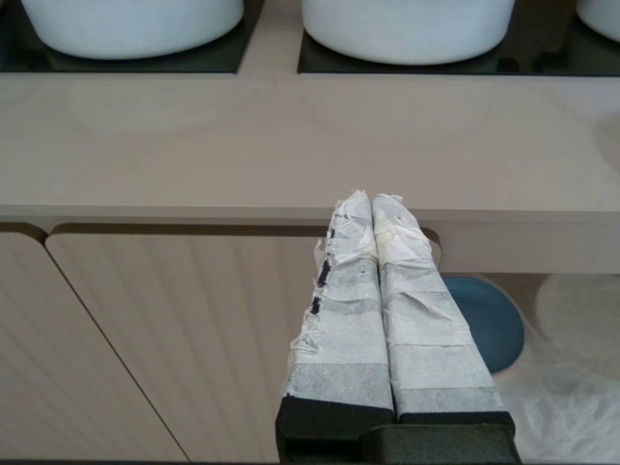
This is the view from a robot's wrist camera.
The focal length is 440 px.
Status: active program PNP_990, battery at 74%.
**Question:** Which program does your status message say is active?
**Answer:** The active program is PNP_990.

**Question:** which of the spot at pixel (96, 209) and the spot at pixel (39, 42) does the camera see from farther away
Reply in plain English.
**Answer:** The spot at pixel (39, 42) is more distant.

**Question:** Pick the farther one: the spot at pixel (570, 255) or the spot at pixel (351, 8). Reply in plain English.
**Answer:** The spot at pixel (351, 8), by depth.

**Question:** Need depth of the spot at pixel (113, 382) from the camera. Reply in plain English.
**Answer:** The camera is 65.8 cm from the spot at pixel (113, 382).

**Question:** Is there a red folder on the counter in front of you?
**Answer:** No, there isn't.

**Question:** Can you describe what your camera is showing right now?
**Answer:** My gripper's two tape-wrapped fingers are in front of a pale counter with ribbed cabinet doors below it, white rounded containers on dark panels at the top, and a blue round object at the lower right.

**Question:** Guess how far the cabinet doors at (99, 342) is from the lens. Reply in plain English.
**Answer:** It's about 57.7 cm away.

